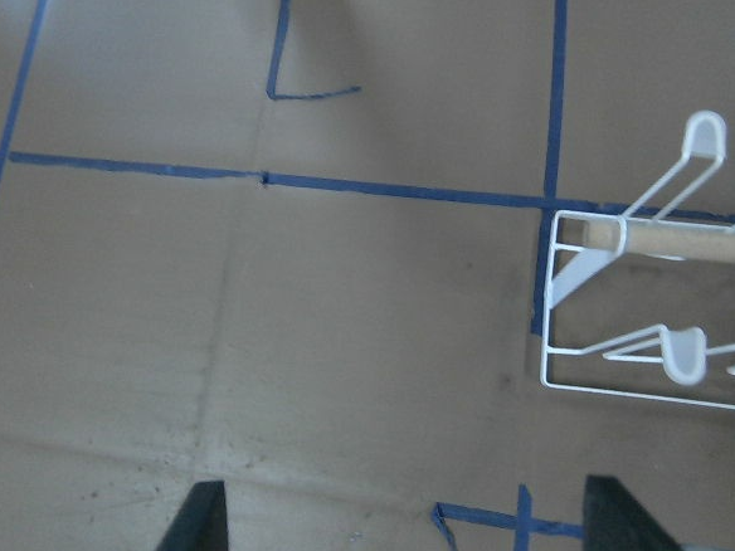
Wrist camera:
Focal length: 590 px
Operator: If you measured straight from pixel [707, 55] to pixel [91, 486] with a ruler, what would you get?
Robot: 60.2 cm
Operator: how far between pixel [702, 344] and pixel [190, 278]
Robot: 37.2 cm
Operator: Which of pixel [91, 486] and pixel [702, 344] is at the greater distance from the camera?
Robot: pixel [91, 486]
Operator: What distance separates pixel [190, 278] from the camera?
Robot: 48.7 cm
